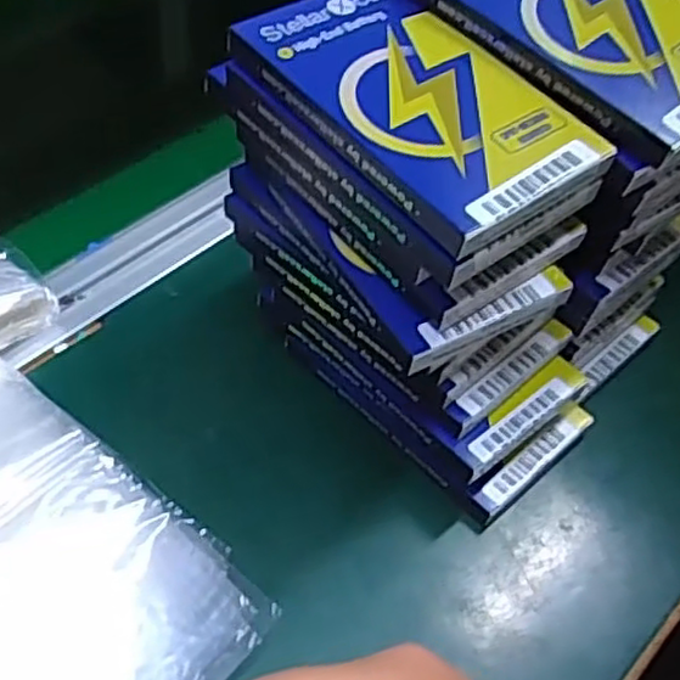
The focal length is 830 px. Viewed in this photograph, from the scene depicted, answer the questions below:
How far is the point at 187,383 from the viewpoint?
1.335 feet

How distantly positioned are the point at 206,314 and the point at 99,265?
2.76 inches

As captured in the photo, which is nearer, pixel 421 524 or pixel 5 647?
pixel 5 647

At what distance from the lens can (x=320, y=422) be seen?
396 millimetres

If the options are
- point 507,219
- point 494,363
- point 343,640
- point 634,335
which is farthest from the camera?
point 634,335

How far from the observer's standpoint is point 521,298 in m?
0.327

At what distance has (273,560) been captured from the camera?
1.152ft

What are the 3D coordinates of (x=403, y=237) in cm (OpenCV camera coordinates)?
(2.2, -3.6, 29.9)

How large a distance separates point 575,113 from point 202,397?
8.23 inches

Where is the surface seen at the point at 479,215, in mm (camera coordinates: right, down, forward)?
(46, -41, 280)

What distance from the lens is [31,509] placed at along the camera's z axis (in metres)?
0.329

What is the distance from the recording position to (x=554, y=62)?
322 millimetres

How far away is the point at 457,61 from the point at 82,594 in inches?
9.93

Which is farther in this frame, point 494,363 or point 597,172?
point 494,363

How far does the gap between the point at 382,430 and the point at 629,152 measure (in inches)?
6.34

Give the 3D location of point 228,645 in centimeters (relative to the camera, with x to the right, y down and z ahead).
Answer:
(-4.3, 11.7, 30.9)

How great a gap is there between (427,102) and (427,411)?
126mm

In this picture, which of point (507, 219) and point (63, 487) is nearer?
point (507, 219)

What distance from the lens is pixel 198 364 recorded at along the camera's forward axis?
415 mm

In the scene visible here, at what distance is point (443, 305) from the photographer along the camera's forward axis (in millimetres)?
306

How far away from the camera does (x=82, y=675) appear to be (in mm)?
298

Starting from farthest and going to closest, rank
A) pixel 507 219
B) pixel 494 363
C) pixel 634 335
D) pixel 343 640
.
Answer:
pixel 634 335, pixel 494 363, pixel 343 640, pixel 507 219

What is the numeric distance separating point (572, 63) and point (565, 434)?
6.44 inches
